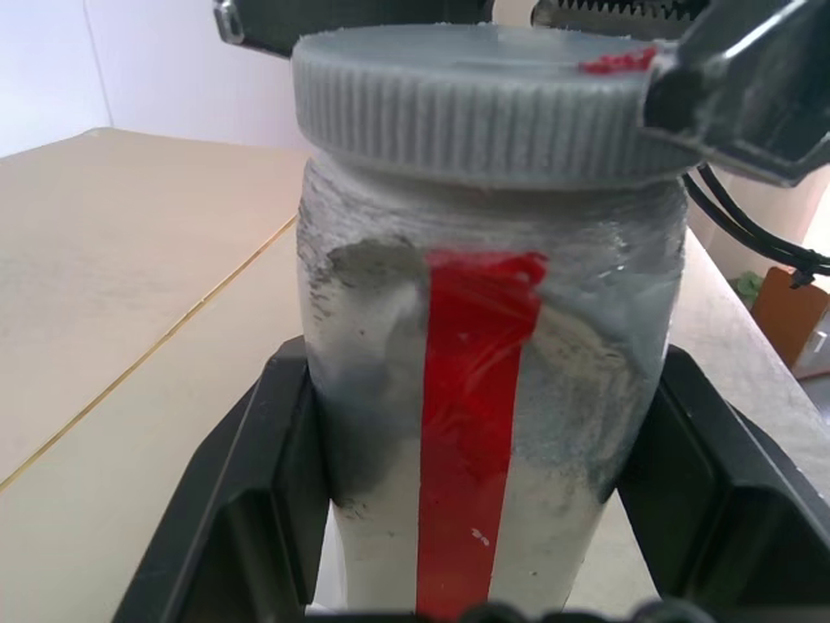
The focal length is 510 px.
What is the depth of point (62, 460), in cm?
21.4
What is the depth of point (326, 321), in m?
0.063
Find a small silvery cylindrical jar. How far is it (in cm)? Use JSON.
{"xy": [490, 232], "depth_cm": 5.4}
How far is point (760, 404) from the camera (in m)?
0.253
